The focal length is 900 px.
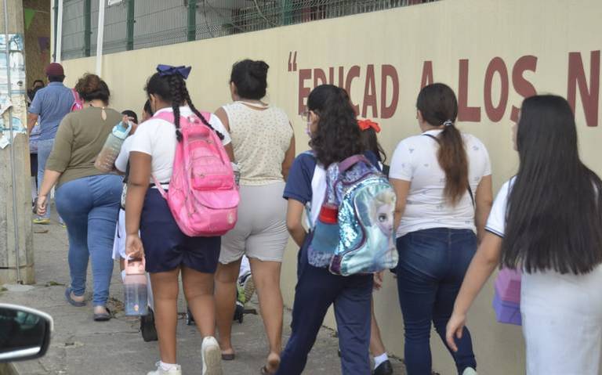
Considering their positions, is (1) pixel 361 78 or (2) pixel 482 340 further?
(1) pixel 361 78

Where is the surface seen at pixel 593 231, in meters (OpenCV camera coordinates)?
(1.08, 0.16, 3.33)

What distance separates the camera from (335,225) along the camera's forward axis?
420 cm

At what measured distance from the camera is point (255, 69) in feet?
17.9

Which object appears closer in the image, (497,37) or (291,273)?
(497,37)

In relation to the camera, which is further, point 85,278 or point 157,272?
point 85,278

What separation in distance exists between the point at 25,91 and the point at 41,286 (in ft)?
5.75

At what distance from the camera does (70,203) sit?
6.85 metres

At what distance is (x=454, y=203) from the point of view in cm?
457

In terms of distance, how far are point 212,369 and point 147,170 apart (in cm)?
114

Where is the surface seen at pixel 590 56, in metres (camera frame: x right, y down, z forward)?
(1.45, -0.66, 4.52)

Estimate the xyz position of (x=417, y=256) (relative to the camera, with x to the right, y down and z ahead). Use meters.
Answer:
(0.59, 0.35, 4.60)

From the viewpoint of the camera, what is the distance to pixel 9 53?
791 centimetres

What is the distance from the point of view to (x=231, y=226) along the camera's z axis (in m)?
4.92

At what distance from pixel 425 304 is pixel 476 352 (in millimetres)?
903

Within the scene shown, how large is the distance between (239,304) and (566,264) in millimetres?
3861

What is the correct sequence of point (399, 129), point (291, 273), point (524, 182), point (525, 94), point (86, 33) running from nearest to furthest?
point (524, 182) < point (525, 94) < point (399, 129) < point (291, 273) < point (86, 33)

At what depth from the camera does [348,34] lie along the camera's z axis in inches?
257

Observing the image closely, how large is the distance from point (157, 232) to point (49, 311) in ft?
8.73

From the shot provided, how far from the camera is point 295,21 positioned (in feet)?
24.7

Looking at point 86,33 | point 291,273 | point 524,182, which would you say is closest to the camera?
point 524,182

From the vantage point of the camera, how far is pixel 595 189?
3391 millimetres

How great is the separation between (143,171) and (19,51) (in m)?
3.67
